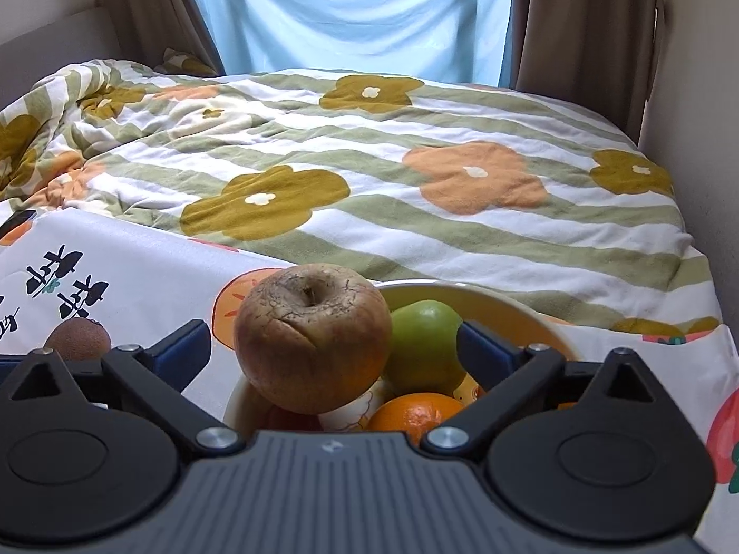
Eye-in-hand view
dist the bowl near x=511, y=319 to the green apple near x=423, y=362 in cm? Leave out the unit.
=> 7
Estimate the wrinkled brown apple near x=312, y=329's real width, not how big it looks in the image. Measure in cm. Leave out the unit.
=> 7
